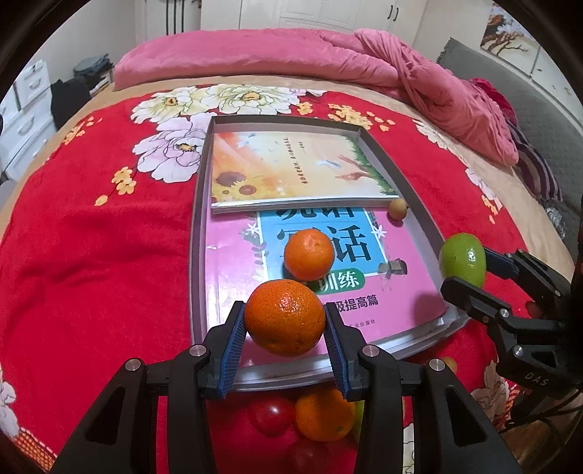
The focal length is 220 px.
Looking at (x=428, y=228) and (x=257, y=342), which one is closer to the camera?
(x=257, y=342)

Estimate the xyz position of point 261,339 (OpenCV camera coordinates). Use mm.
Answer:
(-12, 43, 102)

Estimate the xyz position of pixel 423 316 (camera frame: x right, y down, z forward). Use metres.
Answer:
(0.124, 0.060, 0.170)

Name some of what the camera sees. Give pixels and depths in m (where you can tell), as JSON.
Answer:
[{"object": "red flowered blanket", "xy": [91, 237]}, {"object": "small brown fruit", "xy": [396, 209], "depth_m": 0.220}, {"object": "grey tray", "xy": [199, 219], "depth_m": 0.170}, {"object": "pink duvet", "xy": [292, 55]}]

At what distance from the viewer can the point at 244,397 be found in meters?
0.125

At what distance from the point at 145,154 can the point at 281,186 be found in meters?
0.181

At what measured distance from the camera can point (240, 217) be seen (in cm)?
20.0

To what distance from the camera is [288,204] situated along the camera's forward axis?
0.204 meters

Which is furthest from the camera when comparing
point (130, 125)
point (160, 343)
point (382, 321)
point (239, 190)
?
point (130, 125)

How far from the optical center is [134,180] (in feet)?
0.645

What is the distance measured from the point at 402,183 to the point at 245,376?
25.9 centimetres

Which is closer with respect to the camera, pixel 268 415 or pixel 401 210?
pixel 268 415

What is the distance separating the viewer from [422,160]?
0.308 metres

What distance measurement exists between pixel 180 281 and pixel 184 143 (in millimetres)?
190

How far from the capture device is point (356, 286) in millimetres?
180

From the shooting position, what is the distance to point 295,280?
0.174 meters

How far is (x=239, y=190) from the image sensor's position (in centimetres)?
20.3

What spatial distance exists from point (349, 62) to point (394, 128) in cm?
36.0
